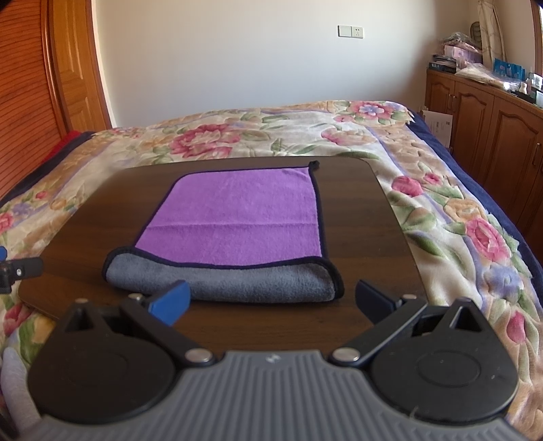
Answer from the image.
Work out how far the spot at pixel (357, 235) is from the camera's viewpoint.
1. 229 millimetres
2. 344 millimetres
2

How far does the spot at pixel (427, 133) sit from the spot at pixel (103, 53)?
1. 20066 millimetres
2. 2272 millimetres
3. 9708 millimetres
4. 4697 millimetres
2

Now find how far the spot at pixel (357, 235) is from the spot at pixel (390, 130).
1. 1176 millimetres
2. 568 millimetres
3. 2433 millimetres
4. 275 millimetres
2

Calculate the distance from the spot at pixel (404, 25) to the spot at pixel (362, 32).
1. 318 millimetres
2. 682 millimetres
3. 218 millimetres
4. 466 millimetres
1

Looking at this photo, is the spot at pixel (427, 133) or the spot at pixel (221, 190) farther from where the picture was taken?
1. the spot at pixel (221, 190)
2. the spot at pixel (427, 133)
2

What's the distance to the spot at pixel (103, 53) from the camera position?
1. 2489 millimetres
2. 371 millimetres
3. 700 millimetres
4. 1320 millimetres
4

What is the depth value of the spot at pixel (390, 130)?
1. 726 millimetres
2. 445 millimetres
1

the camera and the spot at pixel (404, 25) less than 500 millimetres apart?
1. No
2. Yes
1

